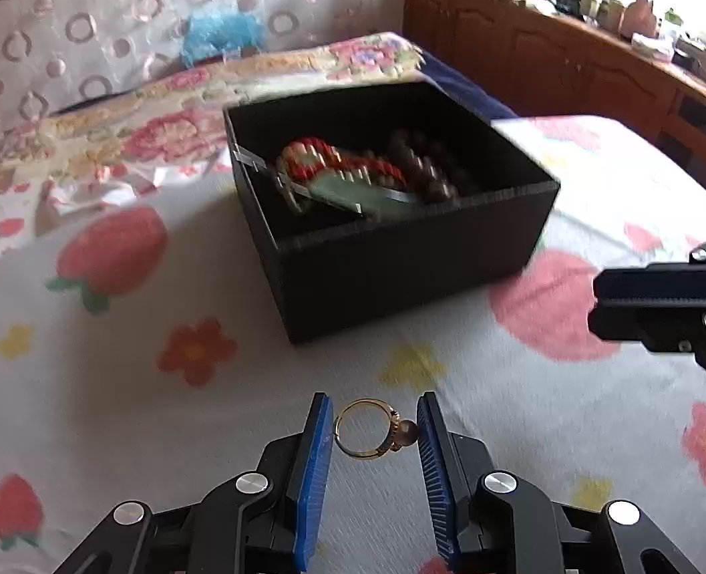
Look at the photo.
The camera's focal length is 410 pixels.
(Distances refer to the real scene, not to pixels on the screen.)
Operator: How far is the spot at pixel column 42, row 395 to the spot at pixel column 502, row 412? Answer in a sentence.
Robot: I'd say 20.7 cm.
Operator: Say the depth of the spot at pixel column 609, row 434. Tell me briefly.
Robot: Looks like 14.1 cm.
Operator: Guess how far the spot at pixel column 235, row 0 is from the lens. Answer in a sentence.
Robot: The spot at pixel column 235, row 0 sits about 151.9 cm away.
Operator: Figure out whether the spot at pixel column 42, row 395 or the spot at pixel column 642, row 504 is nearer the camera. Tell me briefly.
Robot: Closer: the spot at pixel column 642, row 504
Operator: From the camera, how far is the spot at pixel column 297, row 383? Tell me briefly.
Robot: Somewhere near 16.0 cm.
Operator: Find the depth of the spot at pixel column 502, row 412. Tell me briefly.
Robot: Estimated at 15.1 cm.
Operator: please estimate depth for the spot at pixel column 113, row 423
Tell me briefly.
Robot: Roughly 14.4 cm from the viewpoint.
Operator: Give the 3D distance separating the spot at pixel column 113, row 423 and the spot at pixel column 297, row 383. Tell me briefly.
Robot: About 8.2 cm apart.
